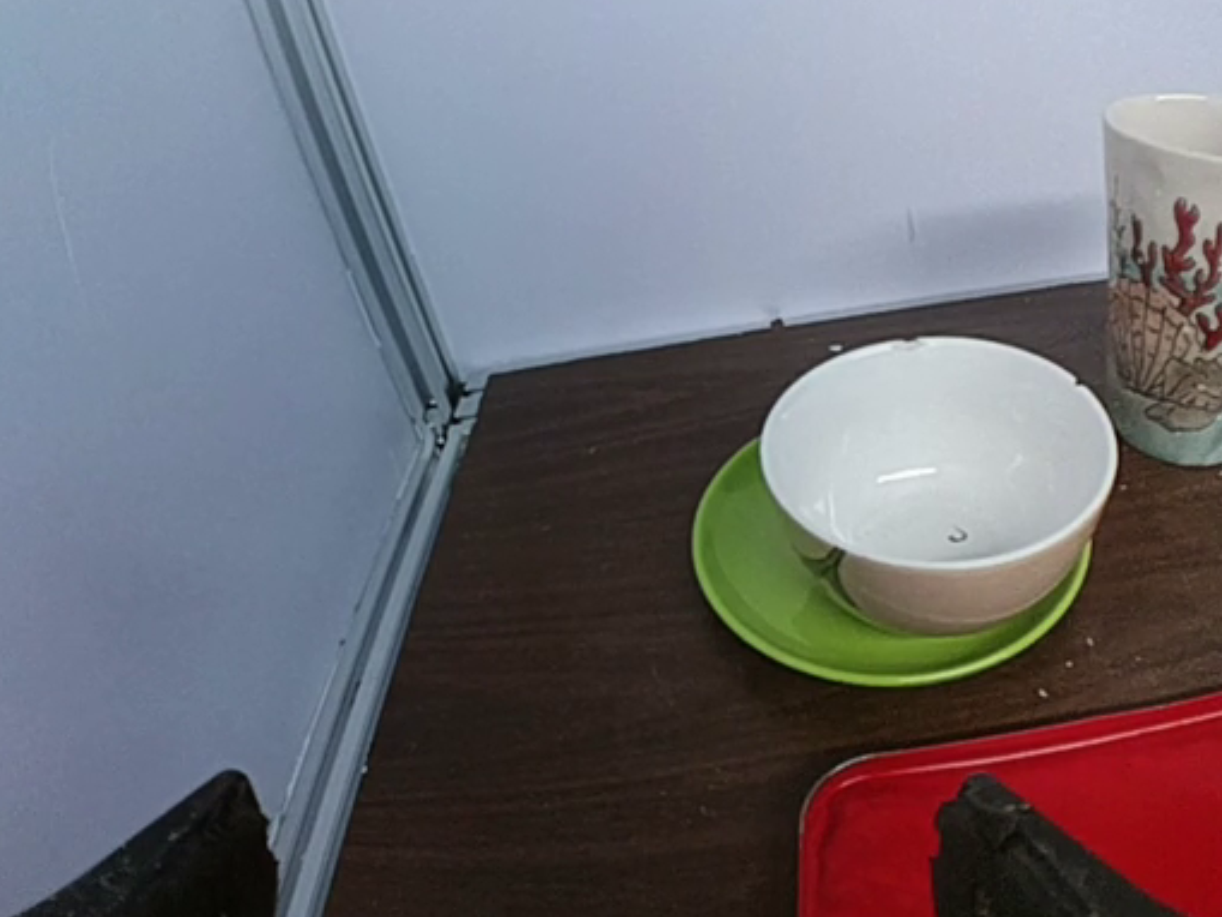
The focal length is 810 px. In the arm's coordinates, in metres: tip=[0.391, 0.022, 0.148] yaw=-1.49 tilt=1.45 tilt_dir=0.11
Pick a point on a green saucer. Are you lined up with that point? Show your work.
Green saucer: pixel (769, 594)
Where the gripper would land if lowered straight down: below the picture
Gap right in the picture ~ 0.032 m
Gap up in the picture ~ 0.153 m
Picture right, in the arm's axes = (cos(yaw), sin(yaw)) = (cos(-1.49), sin(-1.49)) = (0.081, -0.997)
Picture up, in the arm's axes = (-sin(yaw), cos(yaw)) = (0.997, 0.081)
Move = gap right * picture right + gap up * picture up = 0.032 * (0.081, -0.997) + 0.153 * (0.997, 0.081) = (0.155, -0.020) m
Target = tip + move = (0.391, 0.022) + (0.155, -0.020) = (0.546, 0.002) m
Distance to move = sqrt(0.155**2 + (-0.020)**2) = 0.156 m
Lined up (within 0.02 m)? 0.156 >= 0.02, so no
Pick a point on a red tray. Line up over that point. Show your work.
Red tray: pixel (1206, 798)
Where the gripper would land if lowered straight down: below the picture
Gap right in the picture ~ 0.152 m
Gap up in the picture ~ 0.037 m
Picture right, in the arm's axes = (cos(yaw), sin(yaw)) = (cos(-1.49), sin(-1.49)) = (0.081, -0.997)
Picture up, in the arm's axes = (-sin(yaw), cos(yaw)) = (0.997, 0.081)
Move = gap right * picture right + gap up * picture up = 0.152 * (0.081, -0.997) + 0.037 * (0.997, 0.081) = (0.049, -0.149) m
Target = tip + move = (0.391, 0.022) + (0.049, -0.149) = (0.440, -0.127) m
Distance to move = sqrt(0.049**2 + (-0.149)**2) = 0.157 m
Lined up already (within 0.02 m)? 0.157 >= 0.02, so no
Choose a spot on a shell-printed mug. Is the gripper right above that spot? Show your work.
Shell-printed mug: pixel (1215, 198)
Where the gripper would land if lowered straight down: below the picture
Gap right in the picture ~ 0.213 m
Gap up in the picture ~ 0.169 m
Picture right, in the arm's axes = (cos(yaw), sin(yaw)) = (cos(-1.49), sin(-1.49)) = (0.081, -0.997)
Picture up, in the arm's axes = (-sin(yaw), cos(yaw)) = (0.997, 0.081)
Move = gap right * picture right + gap up * picture up = 0.213 * (0.081, -0.997) + 0.169 * (0.997, 0.081) = (0.186, -0.199) m
Target = tip + move = (0.391, 0.022) + (0.186, -0.199) = (0.577, -0.177) m
Distance to move = sqrt(0.186**2 + (-0.199)**2) = 0.272 m
Lined up (within 0.02 m)? 0.272 >= 0.02, so no
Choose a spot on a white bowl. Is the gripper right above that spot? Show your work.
White bowl: pixel (949, 462)
Where the gripper would land if lowered straight down: below the picture
Gap right in the picture ~ 0.111 m
Gap up in the picture ~ 0.183 m
Picture right, in the arm's axes = (cos(yaw), sin(yaw)) = (cos(-1.49), sin(-1.49)) = (0.081, -0.997)
Picture up, in the arm's axes = (-sin(yaw), cos(yaw)) = (0.997, 0.081)
Move = gap right * picture right + gap up * picture up = 0.111 * (0.081, -0.997) + 0.183 * (0.997, 0.081) = (0.191, -0.096) m
Target = tip + move = (0.391, 0.022) + (0.191, -0.096) = (0.582, -0.074) m
Distance to move = sqrt(0.191**2 + (-0.096)**2) = 0.214 m
Lined up (within 0.02 m)? 0.214 >= 0.02, so no
